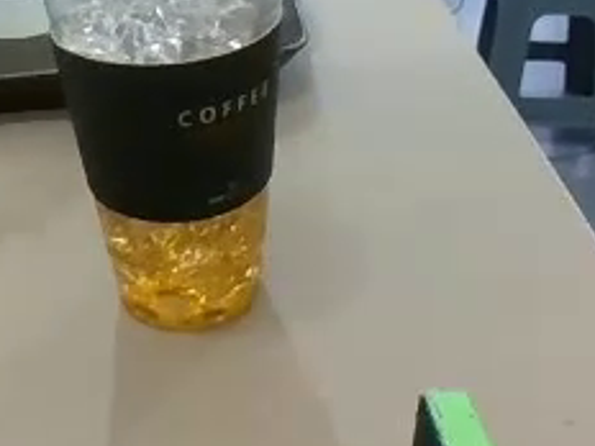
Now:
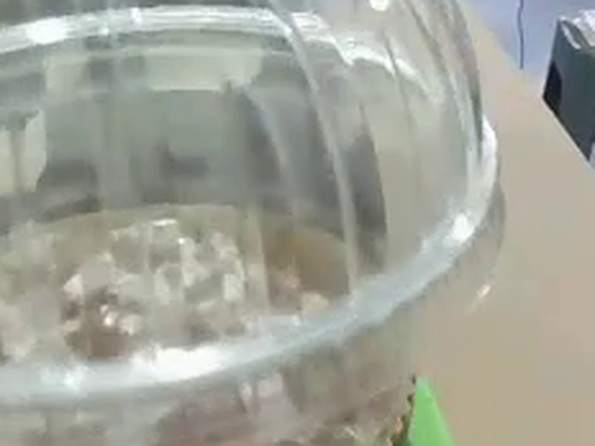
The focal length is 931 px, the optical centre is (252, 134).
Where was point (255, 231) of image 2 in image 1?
out of view
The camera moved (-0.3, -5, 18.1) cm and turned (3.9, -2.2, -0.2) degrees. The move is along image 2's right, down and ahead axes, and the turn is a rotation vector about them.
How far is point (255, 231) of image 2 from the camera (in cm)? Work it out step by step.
Match in image 1: out of view, so can't triangulate
Depth by eye ≈ 8.5 cm
